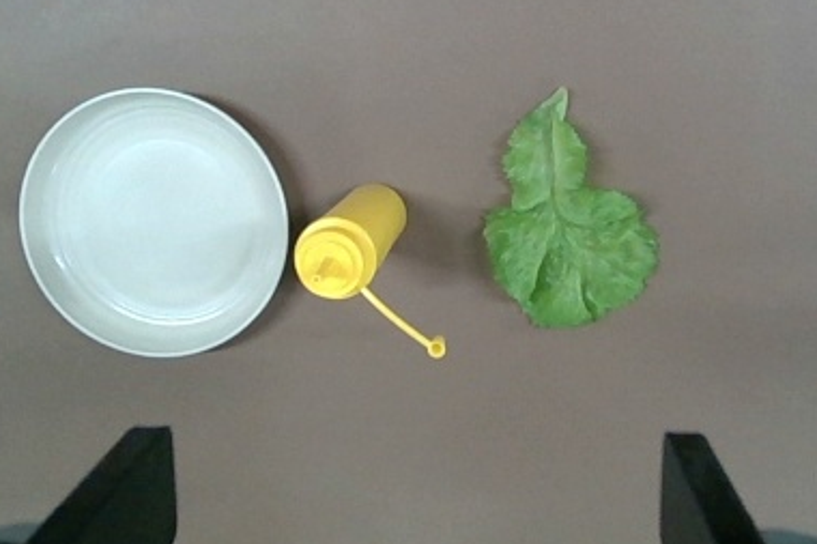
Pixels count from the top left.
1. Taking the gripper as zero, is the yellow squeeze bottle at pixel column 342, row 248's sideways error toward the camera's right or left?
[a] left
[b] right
[a]
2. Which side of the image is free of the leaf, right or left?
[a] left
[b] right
[a]
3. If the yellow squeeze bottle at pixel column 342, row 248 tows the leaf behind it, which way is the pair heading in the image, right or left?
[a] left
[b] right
[a]
